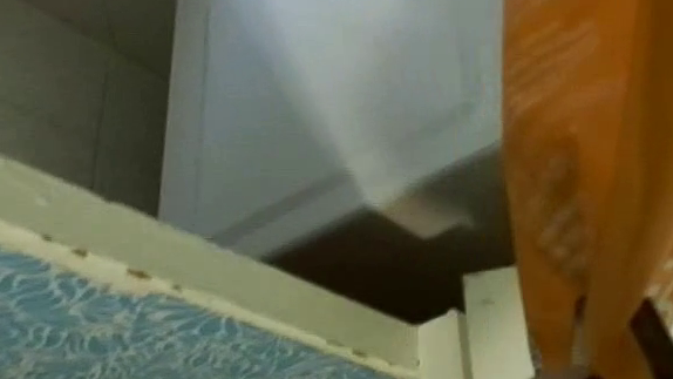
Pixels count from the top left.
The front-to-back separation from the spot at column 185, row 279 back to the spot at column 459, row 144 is twelve centimetres.
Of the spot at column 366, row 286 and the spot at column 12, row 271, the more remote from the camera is the spot at column 366, row 286.
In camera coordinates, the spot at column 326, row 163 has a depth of forty-five centimetres.
